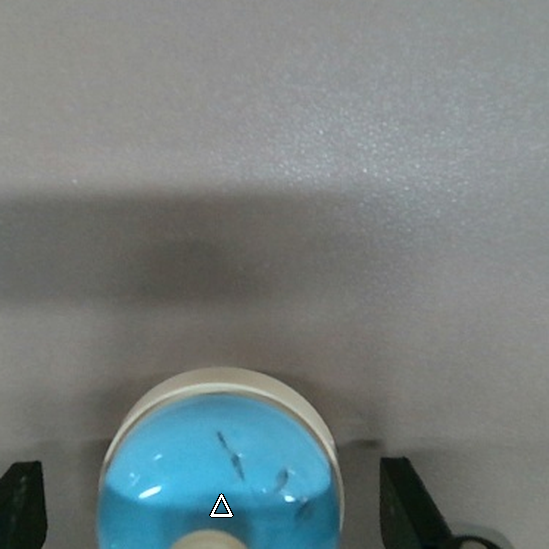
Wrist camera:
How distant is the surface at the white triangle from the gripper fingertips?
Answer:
The surface at the white triangle is located 4.4cm from the end effector's fingertips.
